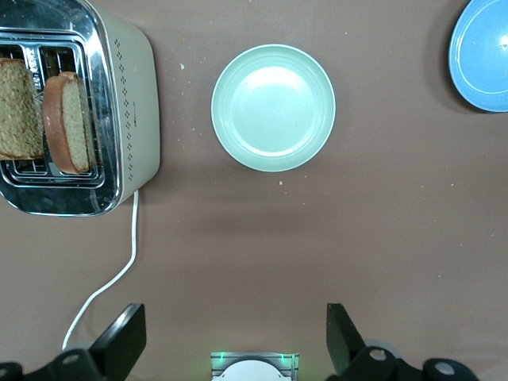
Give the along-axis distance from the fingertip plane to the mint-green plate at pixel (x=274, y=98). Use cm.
35.6 cm
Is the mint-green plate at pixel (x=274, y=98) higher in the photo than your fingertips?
yes
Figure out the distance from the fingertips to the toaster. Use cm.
33.2 cm
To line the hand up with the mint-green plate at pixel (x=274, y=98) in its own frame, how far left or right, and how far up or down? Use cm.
3.8 cm to the right, 18.7 cm up
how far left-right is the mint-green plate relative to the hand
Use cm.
3.8 cm to the right
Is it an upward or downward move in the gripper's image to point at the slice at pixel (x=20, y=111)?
up
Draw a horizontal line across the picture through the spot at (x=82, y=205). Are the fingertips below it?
yes
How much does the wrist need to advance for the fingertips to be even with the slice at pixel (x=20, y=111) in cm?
18.4 cm
